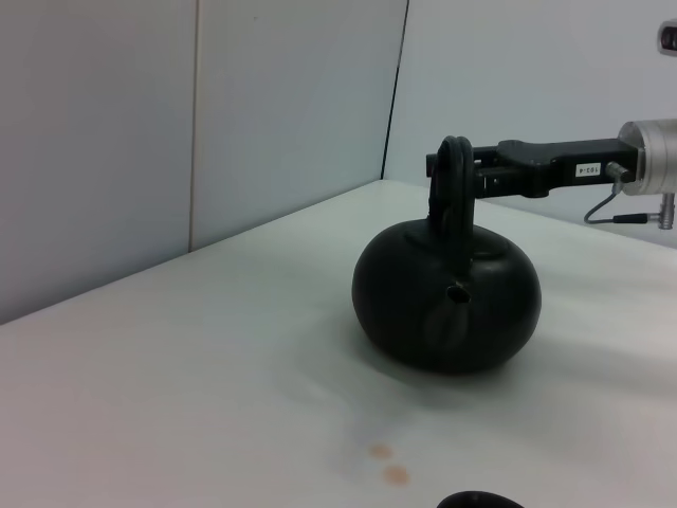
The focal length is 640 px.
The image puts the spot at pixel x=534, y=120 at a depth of 81 cm.
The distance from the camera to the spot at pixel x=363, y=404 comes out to 41 cm.
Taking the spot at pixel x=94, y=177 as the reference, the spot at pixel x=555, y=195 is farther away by 34 cm.
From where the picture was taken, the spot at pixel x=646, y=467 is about 38 cm away.
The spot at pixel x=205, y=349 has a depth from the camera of 45 cm.
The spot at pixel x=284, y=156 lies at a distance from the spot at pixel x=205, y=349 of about 31 cm.
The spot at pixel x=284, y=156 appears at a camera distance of 70 cm.
